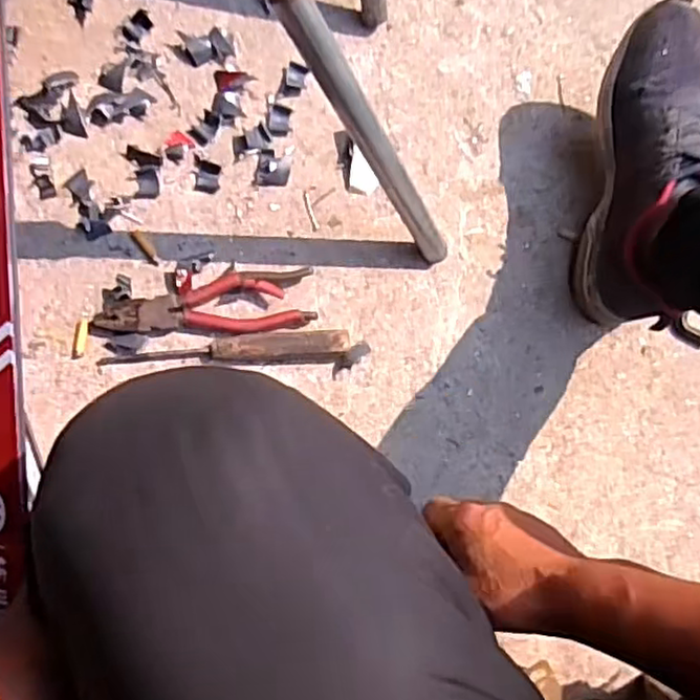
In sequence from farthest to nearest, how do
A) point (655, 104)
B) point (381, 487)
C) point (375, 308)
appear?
point (375, 308) → point (655, 104) → point (381, 487)

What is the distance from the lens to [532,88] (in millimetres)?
700

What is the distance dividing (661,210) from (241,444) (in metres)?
0.488

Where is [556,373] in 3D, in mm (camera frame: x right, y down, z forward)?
(204, 23, 695)

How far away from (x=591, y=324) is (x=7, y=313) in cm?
55.6

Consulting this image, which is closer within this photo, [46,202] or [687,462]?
[46,202]

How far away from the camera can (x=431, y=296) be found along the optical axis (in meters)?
0.681

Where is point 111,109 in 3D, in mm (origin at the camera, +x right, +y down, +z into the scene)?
(-219, -221, 646)

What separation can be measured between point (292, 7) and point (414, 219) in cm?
22.8

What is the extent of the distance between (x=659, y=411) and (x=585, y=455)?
89 mm

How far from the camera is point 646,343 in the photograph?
0.703 meters

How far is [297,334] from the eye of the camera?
25.45 inches

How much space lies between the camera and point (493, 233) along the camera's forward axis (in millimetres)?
690

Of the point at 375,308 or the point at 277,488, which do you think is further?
the point at 375,308

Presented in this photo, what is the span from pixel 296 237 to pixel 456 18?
27.1 centimetres

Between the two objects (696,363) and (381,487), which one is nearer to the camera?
(381,487)

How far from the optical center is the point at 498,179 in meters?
0.693

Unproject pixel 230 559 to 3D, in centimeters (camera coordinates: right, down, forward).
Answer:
(-3.5, 6.1, 20.4)

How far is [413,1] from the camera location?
689mm

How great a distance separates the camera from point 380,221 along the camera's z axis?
0.677 metres

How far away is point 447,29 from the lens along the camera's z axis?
692mm

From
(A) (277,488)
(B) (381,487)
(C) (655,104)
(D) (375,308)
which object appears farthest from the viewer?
(D) (375,308)

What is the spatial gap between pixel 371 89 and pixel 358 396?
0.978 feet
